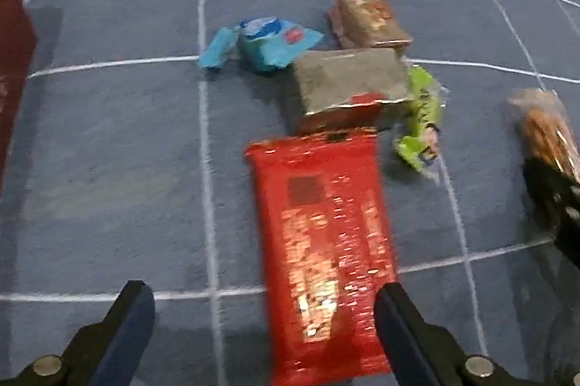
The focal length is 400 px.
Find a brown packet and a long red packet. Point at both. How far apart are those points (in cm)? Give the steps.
Brown packet: at (366, 17), depth: about 20.6 cm
Long red packet: at (322, 256), depth: about 15.7 cm
Offset across the image: about 12.8 cm
Depth offset = 20.6 - 15.7 = 4.9 cm
Straight-line distance = sqrt(offset across the image^2 + depth offset^2) = sqrt(12.8^2 + 4.9^2) = 13.7 cm
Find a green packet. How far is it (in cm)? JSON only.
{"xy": [420, 120], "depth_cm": 18.7}
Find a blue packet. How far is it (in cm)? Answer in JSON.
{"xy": [270, 40], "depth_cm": 18.1}
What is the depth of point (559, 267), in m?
0.181
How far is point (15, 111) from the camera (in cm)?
18.1
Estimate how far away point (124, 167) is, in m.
0.178
